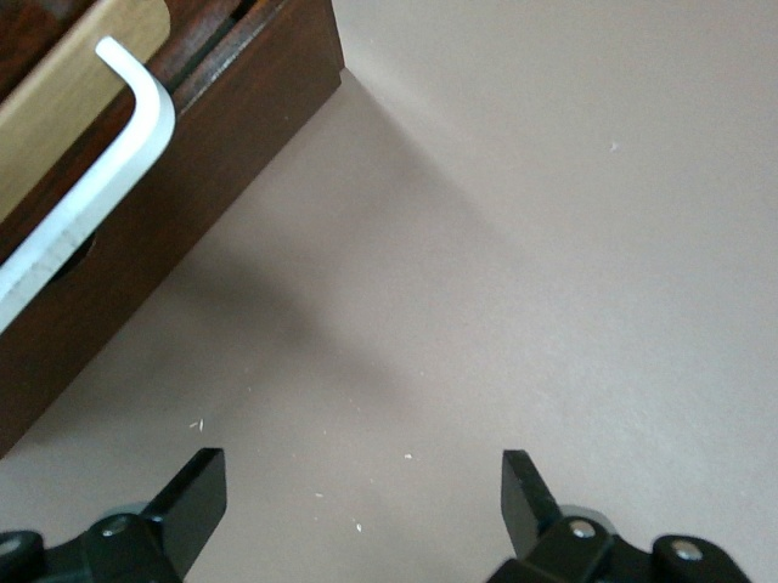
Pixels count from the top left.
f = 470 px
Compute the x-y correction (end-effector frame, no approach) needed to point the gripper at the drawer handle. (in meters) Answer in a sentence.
For a straight-on approach to the drawer handle, shift the end effector 0.069 m to the left and 0.110 m up.
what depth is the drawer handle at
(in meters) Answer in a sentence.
In this image, the depth of the drawer handle is roughly 0.145 m.
